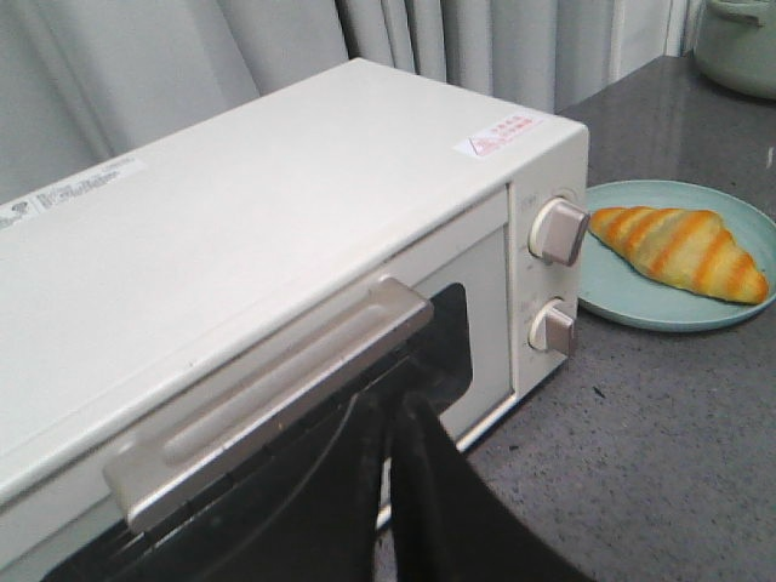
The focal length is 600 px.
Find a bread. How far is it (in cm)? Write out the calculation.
Position in the image: (677, 247)
Opposite edges: (671, 285), (690, 210)
Apparent size = √((690 − 671)² + (285 − 210)²) = 77 px
True size ≈ 6.6 cm
Depth = focal length × true size ÷ apparent size = 600 × 6.6 ÷ 77 = 51.4 cm
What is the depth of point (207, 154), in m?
0.351
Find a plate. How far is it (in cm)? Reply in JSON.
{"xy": [618, 294], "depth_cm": 50.4}
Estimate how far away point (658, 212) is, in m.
0.520
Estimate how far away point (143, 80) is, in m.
0.446
